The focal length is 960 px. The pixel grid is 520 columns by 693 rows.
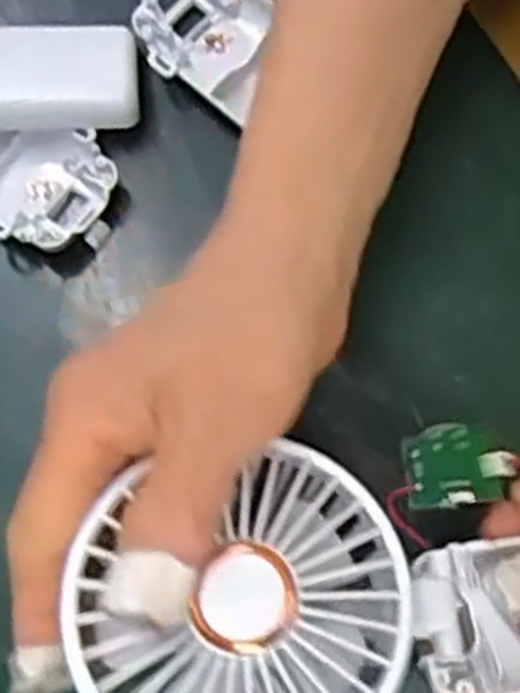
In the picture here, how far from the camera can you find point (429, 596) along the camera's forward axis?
0.257 metres

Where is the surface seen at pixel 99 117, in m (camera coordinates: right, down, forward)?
(-0.057, -0.082, 0.349)

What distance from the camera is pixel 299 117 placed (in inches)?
10.18

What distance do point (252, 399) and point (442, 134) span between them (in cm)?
17.0

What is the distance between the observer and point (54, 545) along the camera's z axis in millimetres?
239

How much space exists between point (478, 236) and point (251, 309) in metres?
0.146

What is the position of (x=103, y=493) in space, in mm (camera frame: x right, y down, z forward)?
(-40, 37, 243)

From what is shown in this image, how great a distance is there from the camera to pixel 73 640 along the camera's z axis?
22.8 cm

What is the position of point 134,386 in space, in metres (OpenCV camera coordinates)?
(-0.031, 0.010, 0.237)

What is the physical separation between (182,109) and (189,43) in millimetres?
25

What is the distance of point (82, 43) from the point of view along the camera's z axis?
0.362 m

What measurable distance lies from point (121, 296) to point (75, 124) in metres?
0.064

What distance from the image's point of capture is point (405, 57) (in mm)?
282

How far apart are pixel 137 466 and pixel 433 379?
129 mm

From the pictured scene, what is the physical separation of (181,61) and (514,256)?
0.475 feet

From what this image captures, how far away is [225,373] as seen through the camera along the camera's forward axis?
22.9 cm

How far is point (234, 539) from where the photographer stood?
0.240m

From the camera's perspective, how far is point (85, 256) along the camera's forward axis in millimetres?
361
